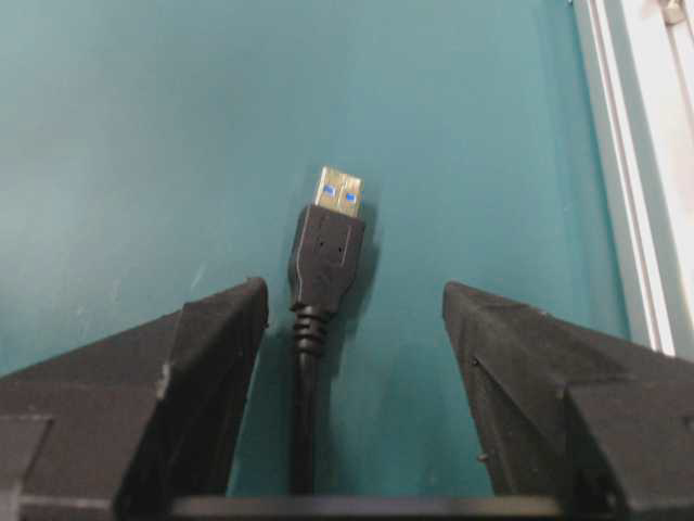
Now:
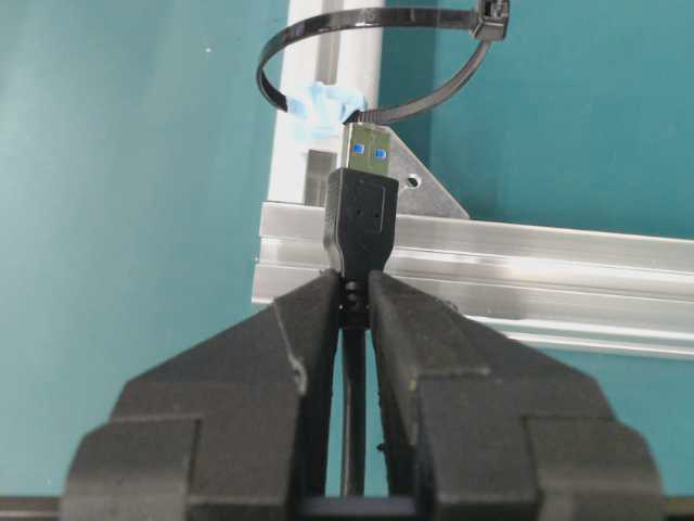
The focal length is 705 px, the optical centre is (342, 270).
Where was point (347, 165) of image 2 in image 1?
moved
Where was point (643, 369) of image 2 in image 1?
out of view
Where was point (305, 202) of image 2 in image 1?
out of view
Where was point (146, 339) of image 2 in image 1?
out of view
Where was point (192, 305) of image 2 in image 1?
out of view
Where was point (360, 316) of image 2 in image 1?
moved
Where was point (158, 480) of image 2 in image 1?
on the gripper
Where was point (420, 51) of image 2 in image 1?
out of view
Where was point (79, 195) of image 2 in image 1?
out of view
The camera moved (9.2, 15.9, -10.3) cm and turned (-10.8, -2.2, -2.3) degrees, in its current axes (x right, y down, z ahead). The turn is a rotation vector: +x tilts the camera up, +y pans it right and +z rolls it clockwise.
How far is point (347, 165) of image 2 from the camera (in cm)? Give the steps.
Same point in image 1: it moved, so can't triangulate
Depth by eye ≈ 16.6 cm
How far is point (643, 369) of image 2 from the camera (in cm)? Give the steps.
Same point in image 1: out of view, so can't triangulate
Depth by eye ≈ 21.3 cm
